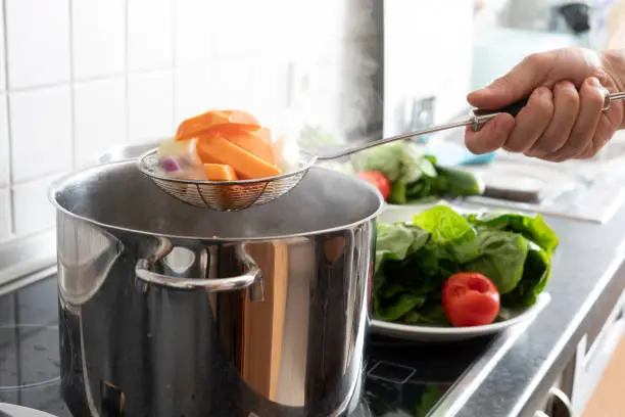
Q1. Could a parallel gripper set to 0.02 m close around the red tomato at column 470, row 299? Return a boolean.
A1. false

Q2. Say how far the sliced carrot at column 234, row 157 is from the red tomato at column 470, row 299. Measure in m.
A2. roughly 0.3 m

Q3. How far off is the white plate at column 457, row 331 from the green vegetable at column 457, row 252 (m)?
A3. Around 0.1 m, point to point.

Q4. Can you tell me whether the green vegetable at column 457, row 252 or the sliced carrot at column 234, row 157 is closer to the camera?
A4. The sliced carrot, I think.

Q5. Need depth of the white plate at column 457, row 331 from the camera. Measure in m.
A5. Approximately 1.3 m.

